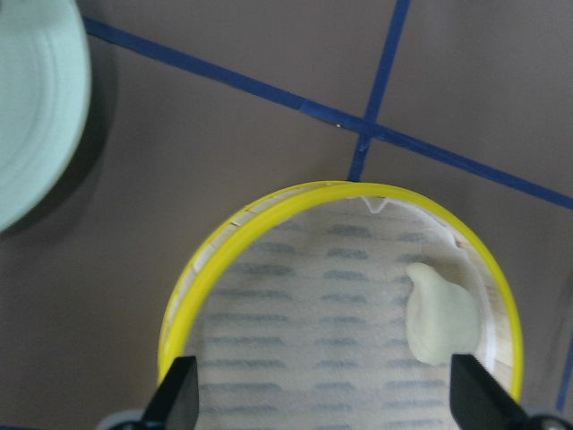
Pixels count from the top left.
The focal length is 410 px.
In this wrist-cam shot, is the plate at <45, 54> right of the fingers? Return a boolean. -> false
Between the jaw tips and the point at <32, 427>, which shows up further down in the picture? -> the point at <32, 427>
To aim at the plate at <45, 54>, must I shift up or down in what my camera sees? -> up
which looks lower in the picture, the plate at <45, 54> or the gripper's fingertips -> the gripper's fingertips
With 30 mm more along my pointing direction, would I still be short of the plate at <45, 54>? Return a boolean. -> true
